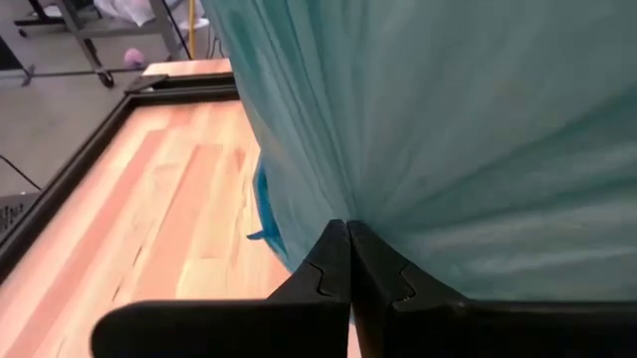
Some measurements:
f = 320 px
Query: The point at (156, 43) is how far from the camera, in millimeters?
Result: 2758 millimeters from the camera.
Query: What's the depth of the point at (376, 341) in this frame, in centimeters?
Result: 7.0 centimeters, roughly.
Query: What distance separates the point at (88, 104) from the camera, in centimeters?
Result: That's 224.4 centimeters.
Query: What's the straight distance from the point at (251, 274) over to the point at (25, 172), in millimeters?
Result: approx 2083 millimeters
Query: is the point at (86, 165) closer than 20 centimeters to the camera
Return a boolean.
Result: false
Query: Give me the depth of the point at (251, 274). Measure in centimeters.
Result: Roughly 31.4 centimeters from the viewpoint.
